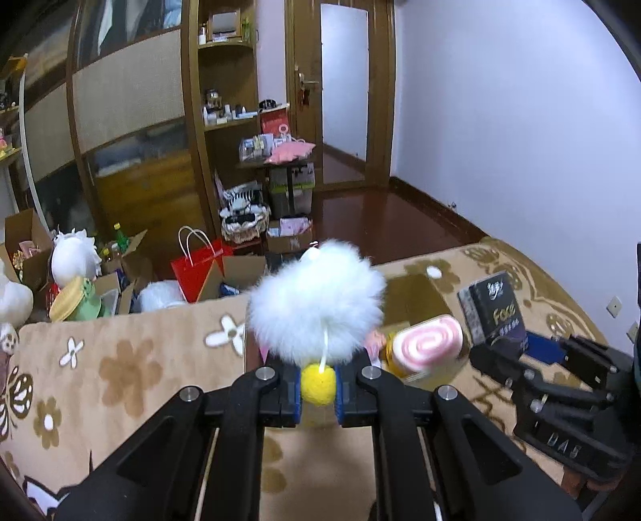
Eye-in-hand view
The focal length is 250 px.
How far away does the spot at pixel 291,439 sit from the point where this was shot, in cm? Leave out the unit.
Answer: 24.8
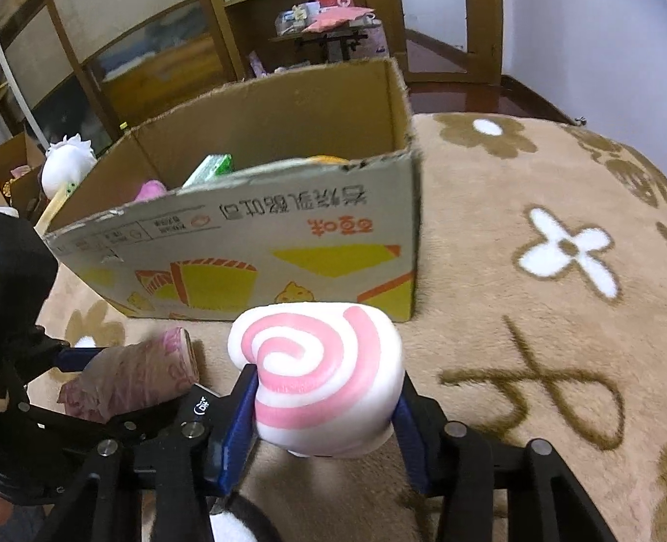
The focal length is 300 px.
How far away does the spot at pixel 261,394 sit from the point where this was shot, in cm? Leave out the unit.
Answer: 9.5
